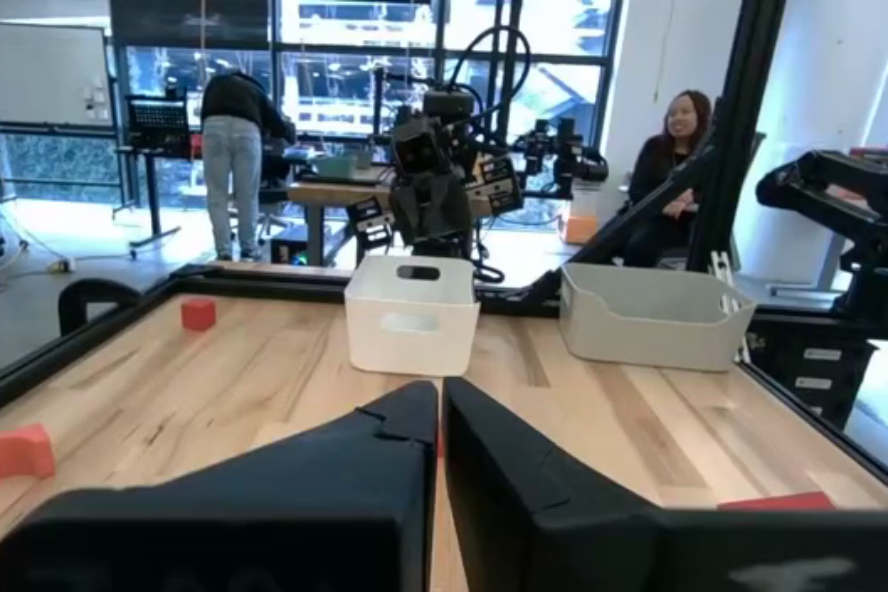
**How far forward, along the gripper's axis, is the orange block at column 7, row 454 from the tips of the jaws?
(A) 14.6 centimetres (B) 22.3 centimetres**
B

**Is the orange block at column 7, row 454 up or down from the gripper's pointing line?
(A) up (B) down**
B

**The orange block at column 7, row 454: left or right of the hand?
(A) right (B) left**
B

